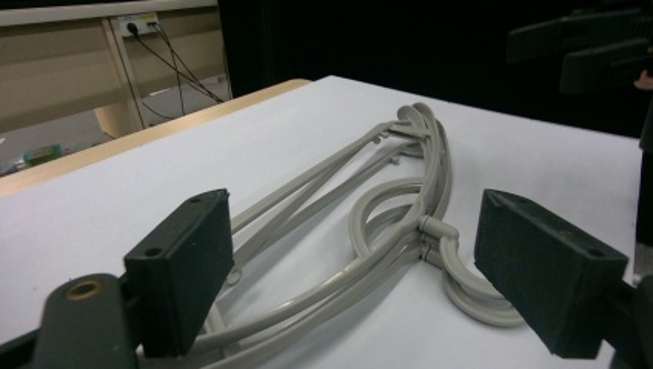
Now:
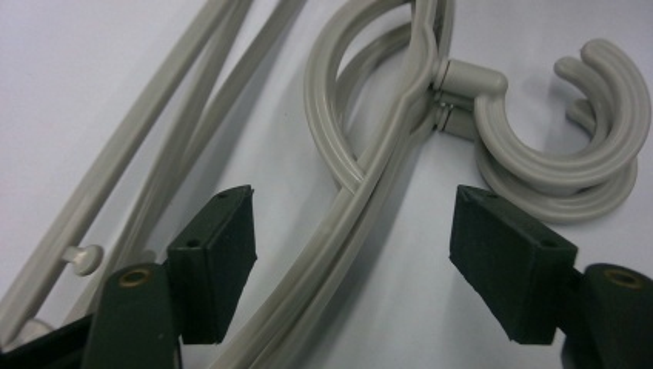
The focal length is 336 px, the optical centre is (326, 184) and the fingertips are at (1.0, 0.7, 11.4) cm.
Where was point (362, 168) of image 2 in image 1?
[370, 250]
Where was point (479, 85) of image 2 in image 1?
[443, 231]
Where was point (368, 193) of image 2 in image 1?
[371, 265]
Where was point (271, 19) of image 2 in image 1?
[341, 185]
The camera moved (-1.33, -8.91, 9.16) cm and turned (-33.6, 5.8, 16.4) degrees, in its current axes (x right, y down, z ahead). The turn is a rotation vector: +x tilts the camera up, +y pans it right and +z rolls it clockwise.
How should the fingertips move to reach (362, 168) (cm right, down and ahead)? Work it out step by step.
Same point in image 1: (370, 250)
Lens distortion: small
With the camera's turn undone = (370, 250) rotated by (33.6, -5.8, -16.4) degrees = (325, 36)
Shift in y = 36 - 168 = -132 px
Pixels from centre = 36 - 184 = -148 px
Depth = (focal length · move down - pixels from centre · move ahead) / shift = (336 · (-8.91) - (-148) · 9.16) / (-132) = (-2993.76 - (-1355.68)) / (-132) = -1638.08 / (-132) = 12.4 cm
Right of the camera = (x - centre x) · depth / focal length = (362 - 326) · 12.4 / 336 = 1.3 cm
Down from the camera = (y - centre y) · depth / focal length = (168 - 184) · 12.4 / 336 = -0.6 cm
Offset = (right, down, depth) - fingertips = (1.3, -0.6, 12.4) - (1.0, 0.7, 11.4) = (0.3, -1.3, 1.0) cm
Between the fingers? maybe
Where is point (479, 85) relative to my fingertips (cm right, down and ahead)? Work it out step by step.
Same point in image 1: (443, 231)
Lens distortion: small
With the camera's turn undone = (443, 231) rotated by (33.6, -5.8, -16.4) degrees = (396, -8)
Shift in y = -8 - 85 = -93 px
Pixels from centre = -8 - 184 = -192 px
Depth = (focal length · move down - pixels from centre · move ahead) / shift = (336 · (-8.91) - (-192) · 9.16) / (-93) = (-2993.76 - (-1758.72)) / (-93) = -1235.04 / (-93) = 13.3 cm
Right of the camera = (x - centre x) · depth / focal length = (479 - 326) · 13.3 / 336 = 6.1 cm
Down from the camera = (y - centre y) · depth / focal length = (85 - 184) · 13.3 / 336 = -3.9 cm
Offset = (right, down, depth) - fingertips = (6.1, -3.9, 13.3) - (1.0, 0.7, 11.4) = (5.1, -4.6, 1.9) cm
Between the fingers? no
